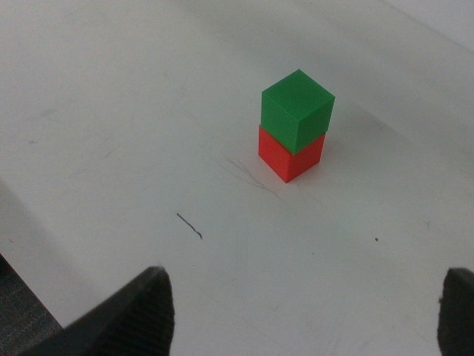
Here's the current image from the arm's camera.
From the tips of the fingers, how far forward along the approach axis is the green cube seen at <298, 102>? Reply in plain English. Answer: Counting only the direction the gripper points, the green cube seen at <298, 102> is ahead of the jaw tips by 30.8 centimeters.
